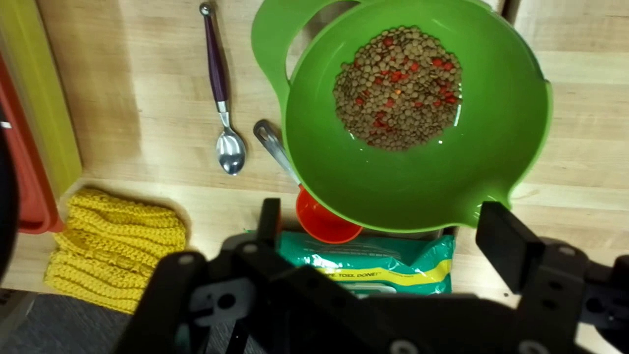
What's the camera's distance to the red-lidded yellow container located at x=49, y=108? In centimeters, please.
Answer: 35.1
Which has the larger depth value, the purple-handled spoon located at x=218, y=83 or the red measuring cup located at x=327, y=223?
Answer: red measuring cup
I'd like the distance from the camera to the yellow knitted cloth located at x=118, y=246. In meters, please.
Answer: 0.464
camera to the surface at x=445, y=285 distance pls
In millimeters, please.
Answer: 412
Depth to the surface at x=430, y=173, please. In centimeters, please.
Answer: 34.4
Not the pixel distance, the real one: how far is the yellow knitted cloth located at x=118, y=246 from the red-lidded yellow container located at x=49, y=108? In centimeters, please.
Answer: 19.3
